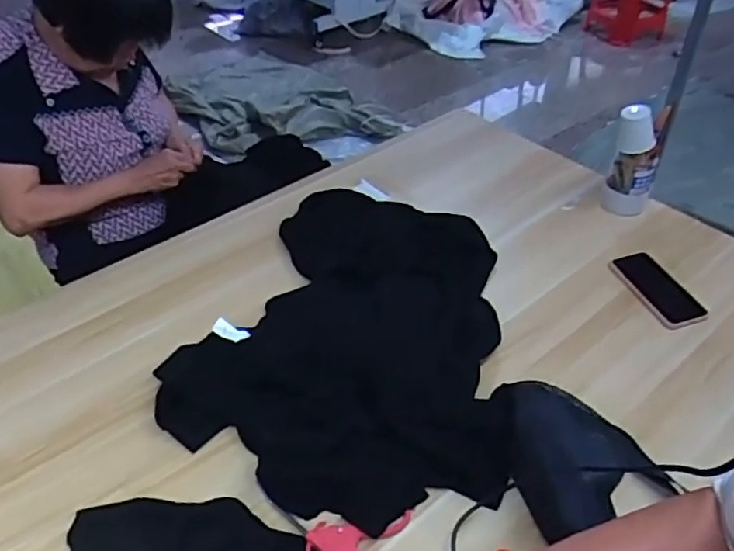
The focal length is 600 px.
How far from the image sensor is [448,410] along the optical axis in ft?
2.55

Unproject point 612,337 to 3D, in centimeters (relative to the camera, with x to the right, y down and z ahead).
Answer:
(37.2, 9.3, 91.6)

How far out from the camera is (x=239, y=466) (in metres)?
0.78

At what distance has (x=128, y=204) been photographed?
1.28m

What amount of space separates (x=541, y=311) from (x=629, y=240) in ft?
0.81

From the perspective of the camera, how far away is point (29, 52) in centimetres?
111.6

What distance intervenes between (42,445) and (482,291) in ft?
2.22

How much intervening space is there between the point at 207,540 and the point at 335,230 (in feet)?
1.88

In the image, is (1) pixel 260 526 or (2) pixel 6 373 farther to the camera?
(2) pixel 6 373

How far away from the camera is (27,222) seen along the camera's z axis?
112.6 centimetres

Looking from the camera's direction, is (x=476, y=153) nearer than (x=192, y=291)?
No

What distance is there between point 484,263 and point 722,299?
0.37m

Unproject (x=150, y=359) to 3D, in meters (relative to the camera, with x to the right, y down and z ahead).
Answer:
(-0.323, 0.126, 0.904)

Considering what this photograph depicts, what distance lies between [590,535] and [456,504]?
0.32 meters

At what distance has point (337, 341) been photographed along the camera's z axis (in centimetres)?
89.6

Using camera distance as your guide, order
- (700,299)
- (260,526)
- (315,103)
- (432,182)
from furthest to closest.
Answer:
(315,103) → (432,182) → (700,299) → (260,526)

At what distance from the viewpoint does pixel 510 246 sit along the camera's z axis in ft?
3.60

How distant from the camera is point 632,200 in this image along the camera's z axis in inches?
44.86

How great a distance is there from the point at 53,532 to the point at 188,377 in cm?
24.5

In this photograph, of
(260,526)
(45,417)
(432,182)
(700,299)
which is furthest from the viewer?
(432,182)

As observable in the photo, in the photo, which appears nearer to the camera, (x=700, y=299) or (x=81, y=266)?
(x=700, y=299)

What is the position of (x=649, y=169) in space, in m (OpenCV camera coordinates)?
(0.502, -0.189, 1.078)

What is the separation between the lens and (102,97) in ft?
3.92
